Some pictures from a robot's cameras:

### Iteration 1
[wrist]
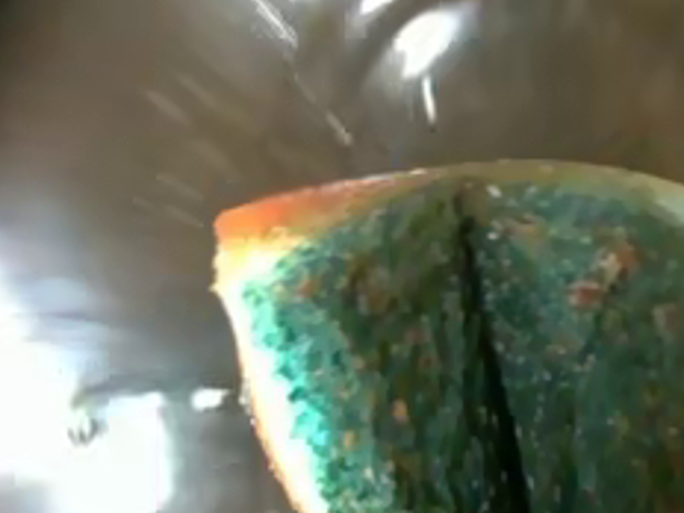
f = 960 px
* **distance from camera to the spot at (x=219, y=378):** 14.8 cm

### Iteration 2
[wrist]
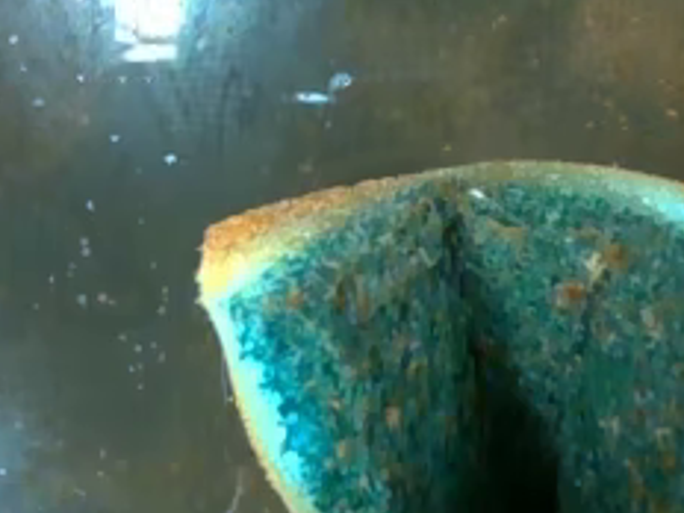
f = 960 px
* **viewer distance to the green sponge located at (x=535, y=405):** 7.5 cm
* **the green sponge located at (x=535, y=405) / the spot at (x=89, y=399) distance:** 11.7 cm

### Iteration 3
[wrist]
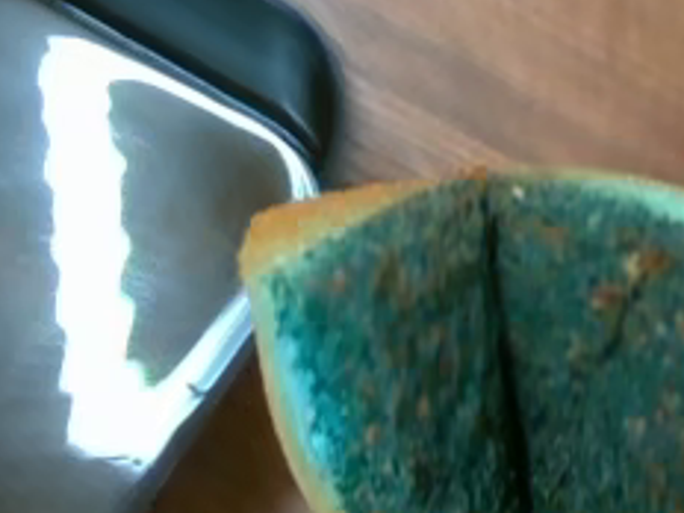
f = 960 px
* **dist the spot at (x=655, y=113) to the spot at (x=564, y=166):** 2.4 cm
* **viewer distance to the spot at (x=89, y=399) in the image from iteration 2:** 17.5 cm
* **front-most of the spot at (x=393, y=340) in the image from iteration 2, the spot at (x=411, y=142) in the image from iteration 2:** The spot at (x=393, y=340) in the image from iteration 2
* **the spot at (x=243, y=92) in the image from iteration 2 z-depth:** 16.8 cm
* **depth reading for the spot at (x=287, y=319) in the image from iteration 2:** 6.9 cm
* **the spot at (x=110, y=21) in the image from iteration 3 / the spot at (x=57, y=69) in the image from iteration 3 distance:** 1.4 cm
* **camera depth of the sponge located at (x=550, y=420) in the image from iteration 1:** 7.1 cm
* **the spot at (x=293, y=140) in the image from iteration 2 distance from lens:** 16.9 cm
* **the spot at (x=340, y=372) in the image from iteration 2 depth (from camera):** 7.0 cm
